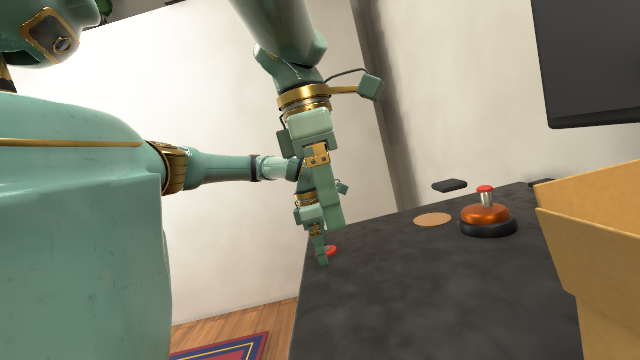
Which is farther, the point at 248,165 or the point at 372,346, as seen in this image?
the point at 248,165

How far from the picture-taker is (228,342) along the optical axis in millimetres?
1432

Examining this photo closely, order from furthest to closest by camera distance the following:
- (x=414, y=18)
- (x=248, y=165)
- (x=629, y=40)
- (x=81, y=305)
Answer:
(x=414, y=18)
(x=248, y=165)
(x=629, y=40)
(x=81, y=305)

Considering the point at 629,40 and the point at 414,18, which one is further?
the point at 414,18

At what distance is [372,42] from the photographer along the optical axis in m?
1.83

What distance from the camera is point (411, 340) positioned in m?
0.29

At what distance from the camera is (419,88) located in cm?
126.0

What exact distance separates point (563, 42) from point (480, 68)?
17.62 inches

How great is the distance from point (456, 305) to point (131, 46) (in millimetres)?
2111

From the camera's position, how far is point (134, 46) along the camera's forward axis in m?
1.53

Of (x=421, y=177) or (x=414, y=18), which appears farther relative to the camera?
(x=421, y=177)

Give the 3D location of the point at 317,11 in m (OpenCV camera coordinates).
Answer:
(-0.016, -1.052, 1.488)

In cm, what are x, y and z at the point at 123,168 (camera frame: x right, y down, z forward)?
(-29.6, -1.7, 35.8)

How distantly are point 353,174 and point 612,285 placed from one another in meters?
1.48

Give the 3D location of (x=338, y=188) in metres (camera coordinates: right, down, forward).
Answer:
(0.045, 0.020, 0.574)

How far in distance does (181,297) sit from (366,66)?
7.588ft

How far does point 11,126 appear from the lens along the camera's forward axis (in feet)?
0.74

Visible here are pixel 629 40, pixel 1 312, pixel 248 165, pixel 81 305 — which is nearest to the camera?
pixel 1 312

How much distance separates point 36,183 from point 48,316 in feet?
0.43

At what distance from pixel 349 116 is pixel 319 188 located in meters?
1.40

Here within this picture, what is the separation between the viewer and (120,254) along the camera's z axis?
0.32 meters

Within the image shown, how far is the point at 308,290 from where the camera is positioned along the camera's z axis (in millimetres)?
448

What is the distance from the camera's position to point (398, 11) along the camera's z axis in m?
1.27
